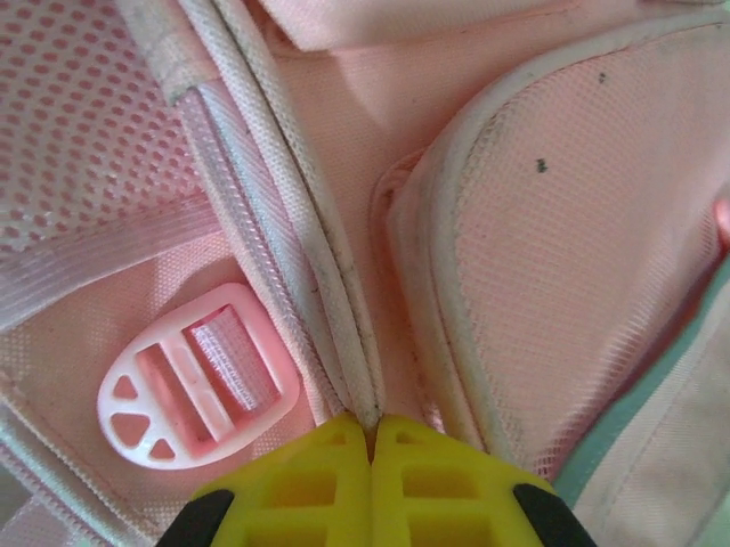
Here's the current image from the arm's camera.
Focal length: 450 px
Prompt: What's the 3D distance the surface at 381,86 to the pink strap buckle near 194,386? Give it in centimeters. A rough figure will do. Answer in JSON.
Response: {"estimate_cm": 8}

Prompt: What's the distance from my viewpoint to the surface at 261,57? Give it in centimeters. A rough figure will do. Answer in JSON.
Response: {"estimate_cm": 7}

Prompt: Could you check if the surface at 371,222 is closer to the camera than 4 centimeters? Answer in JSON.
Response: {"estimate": false}

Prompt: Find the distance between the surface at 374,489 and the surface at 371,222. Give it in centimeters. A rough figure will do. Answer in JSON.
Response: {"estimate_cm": 6}

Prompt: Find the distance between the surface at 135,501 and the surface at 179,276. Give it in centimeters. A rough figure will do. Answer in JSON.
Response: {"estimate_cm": 5}

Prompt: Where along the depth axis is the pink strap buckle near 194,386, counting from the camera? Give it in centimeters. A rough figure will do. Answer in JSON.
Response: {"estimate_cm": 9}

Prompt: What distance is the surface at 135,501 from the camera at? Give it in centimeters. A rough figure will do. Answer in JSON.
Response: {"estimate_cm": 9}

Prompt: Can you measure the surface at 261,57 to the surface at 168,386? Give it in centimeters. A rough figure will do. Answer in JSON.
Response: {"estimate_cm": 7}

